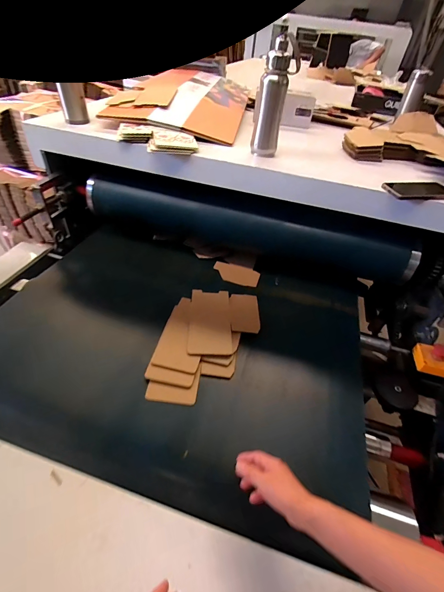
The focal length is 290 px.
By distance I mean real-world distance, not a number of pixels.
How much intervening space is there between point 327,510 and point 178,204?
905 millimetres

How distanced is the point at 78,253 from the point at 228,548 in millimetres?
977

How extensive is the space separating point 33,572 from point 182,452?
0.287m

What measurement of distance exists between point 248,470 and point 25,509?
0.411 m

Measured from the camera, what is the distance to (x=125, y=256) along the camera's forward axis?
1.066 metres

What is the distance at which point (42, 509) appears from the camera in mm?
527

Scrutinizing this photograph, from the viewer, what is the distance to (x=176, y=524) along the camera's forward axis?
513 mm

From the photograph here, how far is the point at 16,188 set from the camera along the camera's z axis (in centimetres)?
109.7

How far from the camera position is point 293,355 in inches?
30.37

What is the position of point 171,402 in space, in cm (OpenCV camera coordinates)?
(-11.4, 23.9, 65.5)

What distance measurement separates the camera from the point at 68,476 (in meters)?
0.560

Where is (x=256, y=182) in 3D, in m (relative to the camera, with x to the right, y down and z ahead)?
(0.093, -0.310, 0.798)

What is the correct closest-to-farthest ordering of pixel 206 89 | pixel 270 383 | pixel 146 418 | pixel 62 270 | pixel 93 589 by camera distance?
pixel 93 589
pixel 146 418
pixel 270 383
pixel 62 270
pixel 206 89

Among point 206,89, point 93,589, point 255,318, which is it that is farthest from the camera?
point 206,89

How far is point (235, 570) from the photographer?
0.477 m

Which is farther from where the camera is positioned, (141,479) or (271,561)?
(141,479)

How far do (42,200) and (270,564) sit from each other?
1.105 meters

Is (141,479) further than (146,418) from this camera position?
No

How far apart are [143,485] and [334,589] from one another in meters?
0.366

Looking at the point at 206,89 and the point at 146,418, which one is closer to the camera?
the point at 146,418

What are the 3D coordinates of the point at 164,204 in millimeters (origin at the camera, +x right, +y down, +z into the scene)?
(-201, -319, 1014)

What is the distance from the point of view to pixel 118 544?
496 millimetres

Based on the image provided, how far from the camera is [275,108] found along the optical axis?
76.1 centimetres
